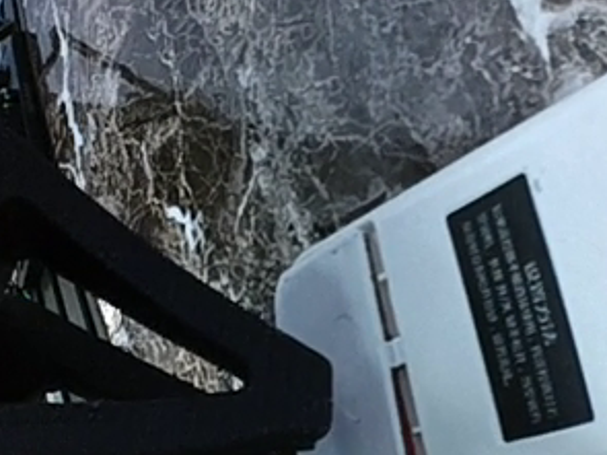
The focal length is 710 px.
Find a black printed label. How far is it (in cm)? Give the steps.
Position in the image: (527, 346)
Edges: (487, 194), (550, 431)
Size in the image = sqrt((550 - 487)^2 + (431 - 194)^2) = 245 px
True size ≈ 3.6 cm
Depth = focal length * true size / size in the image = 710 * 3.6 / 245 = 10.4 cm
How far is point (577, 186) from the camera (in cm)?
9.4
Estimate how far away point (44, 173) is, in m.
0.107
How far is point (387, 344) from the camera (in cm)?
12.1
